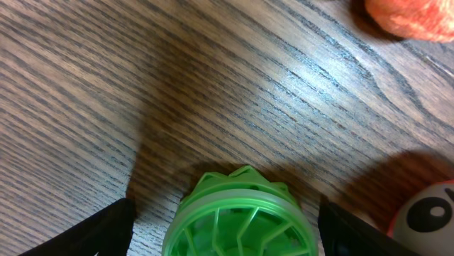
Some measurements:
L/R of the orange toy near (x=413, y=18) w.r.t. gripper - Right.
